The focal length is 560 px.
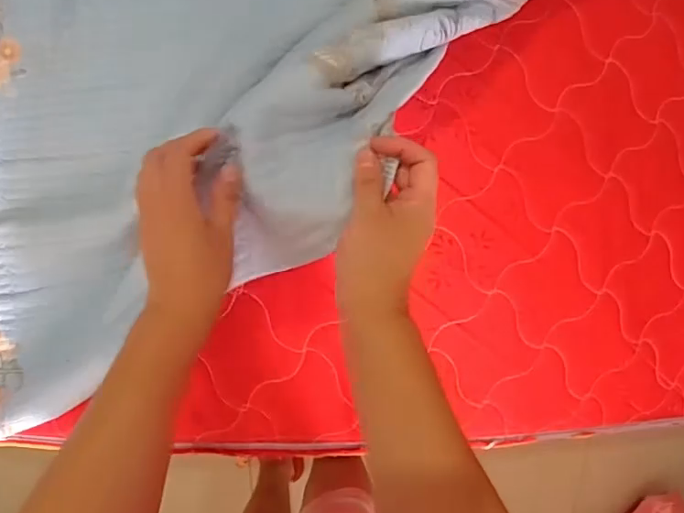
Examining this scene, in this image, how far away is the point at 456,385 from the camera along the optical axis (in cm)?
71.8

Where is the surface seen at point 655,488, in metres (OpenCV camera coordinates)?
(0.836, 0.587, 1.222)

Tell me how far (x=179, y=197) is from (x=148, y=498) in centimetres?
21.0

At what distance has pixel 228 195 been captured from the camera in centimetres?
40.5

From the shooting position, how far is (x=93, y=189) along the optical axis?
0.653 m

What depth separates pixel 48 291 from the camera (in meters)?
0.673

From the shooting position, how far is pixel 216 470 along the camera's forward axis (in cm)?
119.8

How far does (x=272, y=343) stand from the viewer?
68.9 centimetres

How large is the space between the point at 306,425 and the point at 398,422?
392mm

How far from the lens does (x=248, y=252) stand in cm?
50.2

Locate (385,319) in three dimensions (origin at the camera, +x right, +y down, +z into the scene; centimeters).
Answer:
(2.9, 4.2, 37.2)

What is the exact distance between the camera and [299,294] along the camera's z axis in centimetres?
68.3

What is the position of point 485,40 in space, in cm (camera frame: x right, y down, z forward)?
(17.9, -27.5, 65.7)

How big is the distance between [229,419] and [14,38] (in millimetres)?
584

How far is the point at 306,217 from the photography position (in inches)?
16.22
